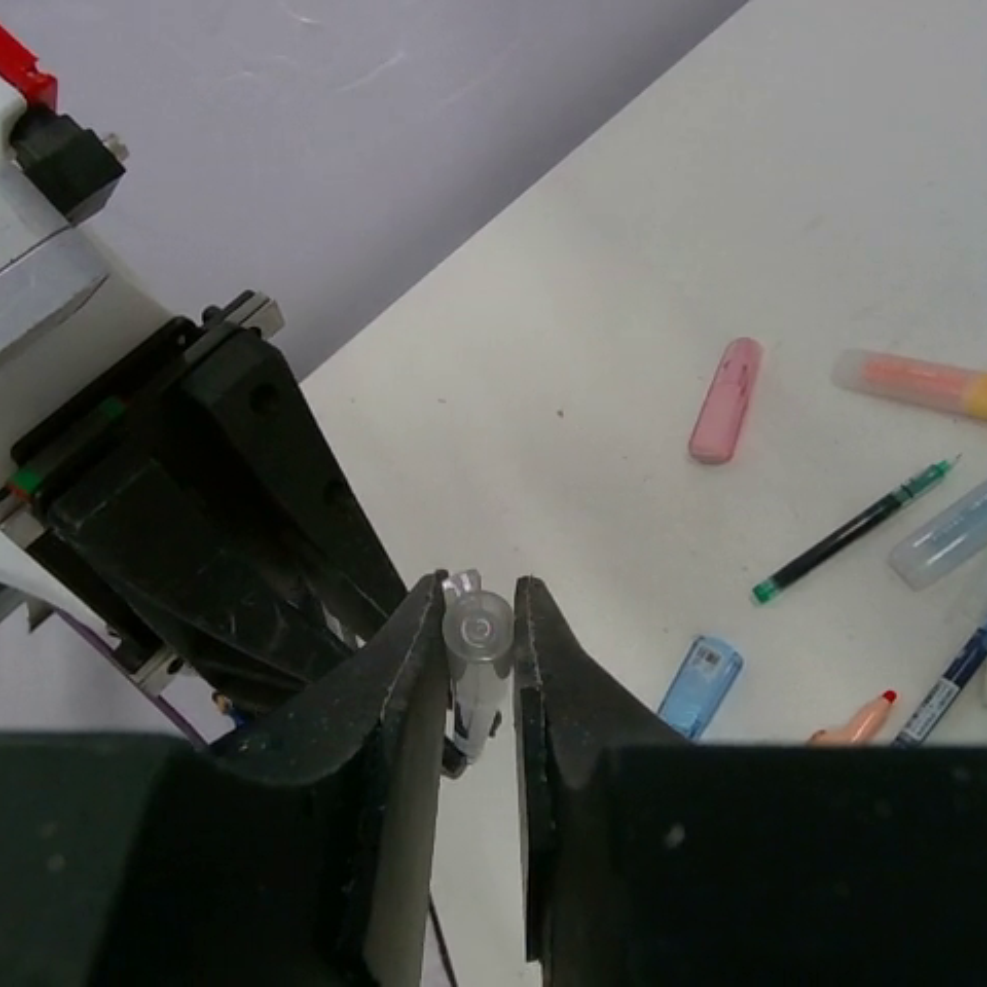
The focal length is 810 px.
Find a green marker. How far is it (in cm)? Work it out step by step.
Pixel: (934, 473)
Endpoints: (755, 598), (959, 456)
Size in the image = √((959 - 755)² + (598 - 456)²) = 249 px
Actual size ≈ 12.5 cm
Distance = focal length · actual size / size in the image = 810 · 12.5 / 249 = 40.7 cm
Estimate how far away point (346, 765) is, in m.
0.064
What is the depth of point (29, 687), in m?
0.777
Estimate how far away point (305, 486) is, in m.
0.197
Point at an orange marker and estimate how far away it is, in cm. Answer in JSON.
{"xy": [874, 714], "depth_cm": 36.3}
